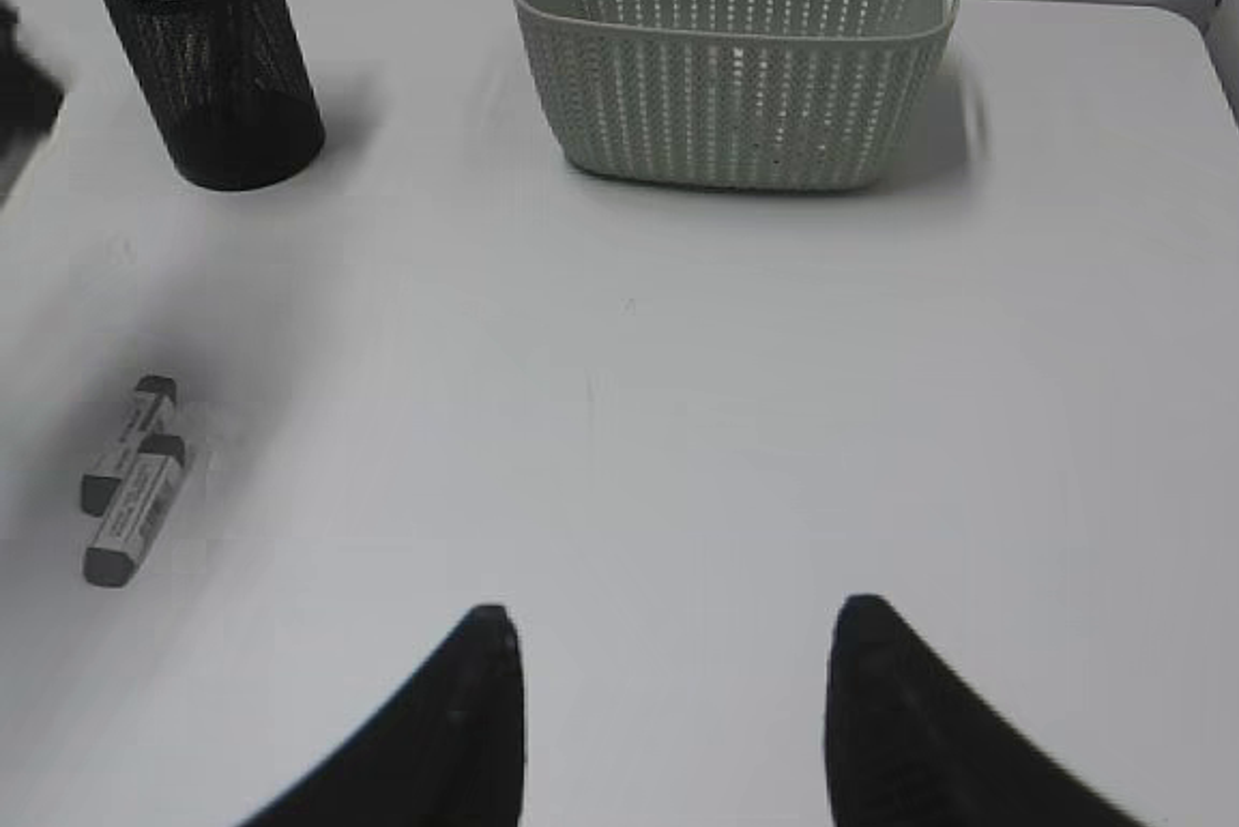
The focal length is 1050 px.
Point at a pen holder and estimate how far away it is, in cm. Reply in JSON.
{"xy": [213, 86], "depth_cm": 49.4}
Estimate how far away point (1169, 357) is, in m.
0.467
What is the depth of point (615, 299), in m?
0.487
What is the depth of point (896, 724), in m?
0.092
